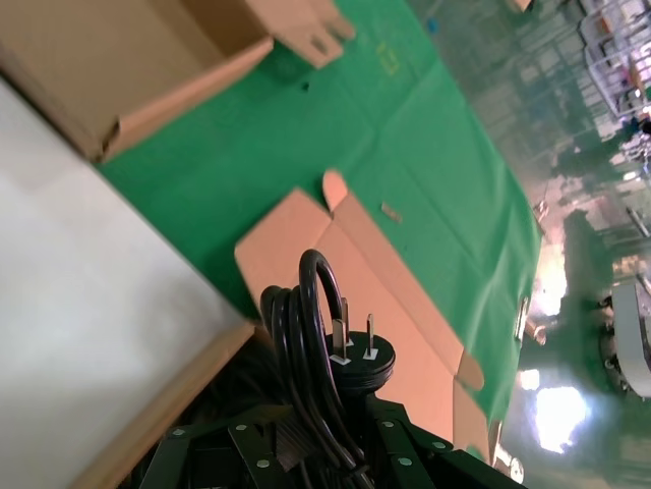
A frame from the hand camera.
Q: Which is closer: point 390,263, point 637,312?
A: point 390,263
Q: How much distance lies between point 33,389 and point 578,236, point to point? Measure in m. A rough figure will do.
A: about 3.8m
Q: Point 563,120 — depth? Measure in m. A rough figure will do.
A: about 3.9m
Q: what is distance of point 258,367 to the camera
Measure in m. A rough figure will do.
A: about 0.3m
